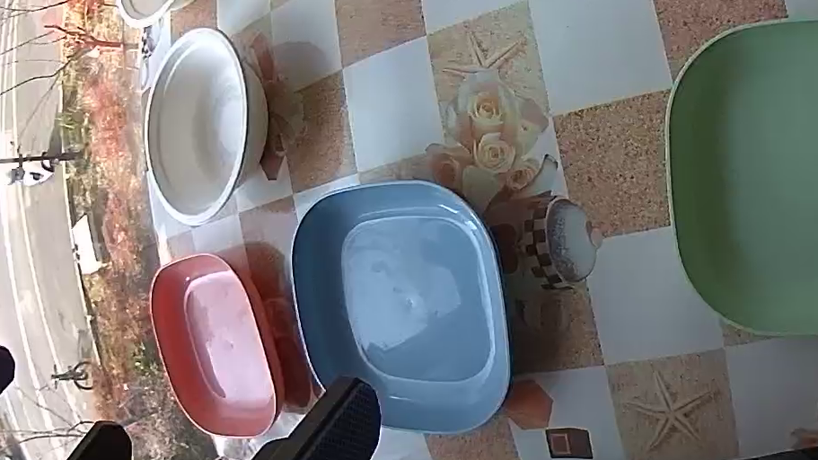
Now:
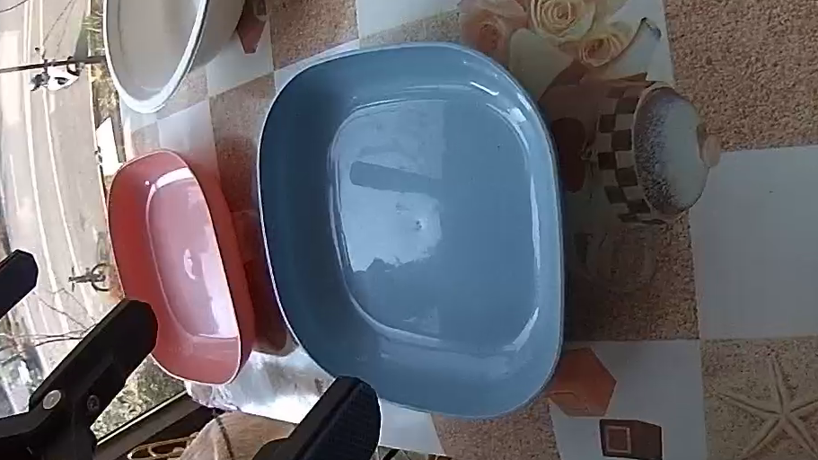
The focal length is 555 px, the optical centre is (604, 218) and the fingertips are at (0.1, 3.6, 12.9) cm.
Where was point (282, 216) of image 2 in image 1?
[310, 303]
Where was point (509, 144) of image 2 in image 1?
[465, 244]
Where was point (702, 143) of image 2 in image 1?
[590, 233]
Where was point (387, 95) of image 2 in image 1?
[381, 215]
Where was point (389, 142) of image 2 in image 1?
[384, 246]
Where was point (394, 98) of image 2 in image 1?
[386, 216]
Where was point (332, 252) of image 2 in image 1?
[348, 326]
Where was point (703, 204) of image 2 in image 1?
[595, 273]
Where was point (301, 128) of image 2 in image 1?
[320, 239]
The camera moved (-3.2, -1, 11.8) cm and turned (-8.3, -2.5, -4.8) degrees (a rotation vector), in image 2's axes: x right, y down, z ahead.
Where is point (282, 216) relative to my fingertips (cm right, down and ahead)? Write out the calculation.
Same point in image 1: (310, 303)
Lens distortion: too large to triangulate
Depth ≈ 25.7 cm
Right of the camera ≈ -17.0 cm
Down from the camera ≈ -0.1 cm
From the fingertips = (right, down, depth) − fingertips = (-17.0, -0.1, 25.7) − (0.1, 3.6, 12.9) = (-17.1, -3.7, 12.8) cm
Would closing now pinch that exact spot? no
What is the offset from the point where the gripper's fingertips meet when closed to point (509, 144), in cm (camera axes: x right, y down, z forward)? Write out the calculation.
Same point in image 1: (465, 244)
Lens distortion: too large to triangulate
Depth ≈ 23.4 cm
Right of the camera = (x − centre x) × depth / focal length = (509 − 604) × 23.4 / 555 = -4.0 cm
Down from the camera = (y − centre y) × depth / focal length = (144 − 218) × 23.4 / 555 = -3.1 cm
From the fingertips = (right, down, depth) − fingertips = (-4.0, -3.1, 23.4) − (0.1, 3.6, 12.9) = (-4.1, -6.7, 10.5) cm
Would closing now pinch that exact spot? no
